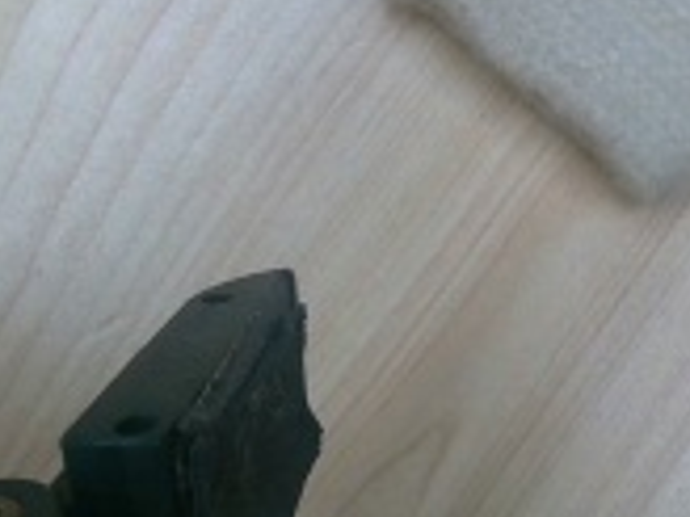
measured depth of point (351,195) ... 18.2 cm
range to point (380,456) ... 17.4 cm
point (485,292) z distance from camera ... 17.7 cm
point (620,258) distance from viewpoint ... 17.5 cm
